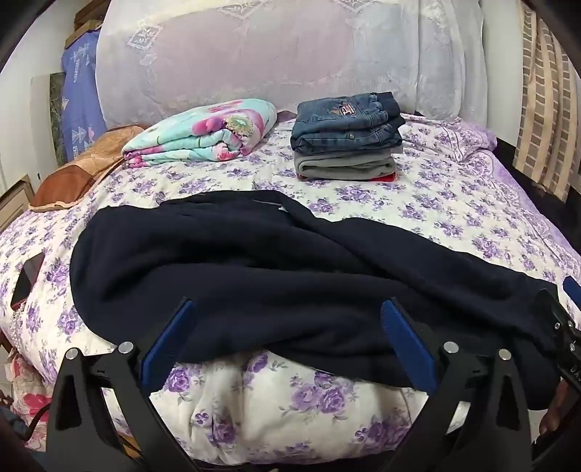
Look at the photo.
- point (444, 81) distance from lens (inches): 23.7
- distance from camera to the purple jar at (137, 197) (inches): No purple jar in view.
- the floral purple bedspread at (454, 218) depth estimate (inches): 13.6
